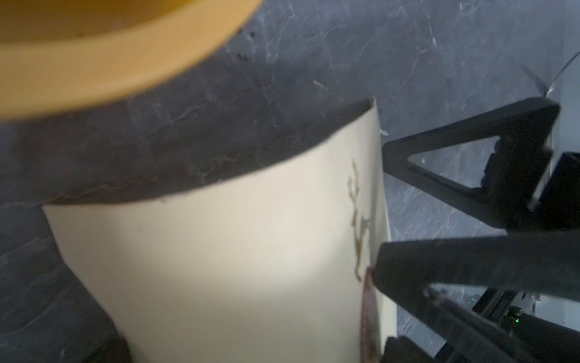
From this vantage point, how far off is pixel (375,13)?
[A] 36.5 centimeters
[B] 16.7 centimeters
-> B
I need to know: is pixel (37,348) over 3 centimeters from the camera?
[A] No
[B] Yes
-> B
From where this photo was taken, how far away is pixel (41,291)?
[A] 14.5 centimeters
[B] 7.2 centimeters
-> B
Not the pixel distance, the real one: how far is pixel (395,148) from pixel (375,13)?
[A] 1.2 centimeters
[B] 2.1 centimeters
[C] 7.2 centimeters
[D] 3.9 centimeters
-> C
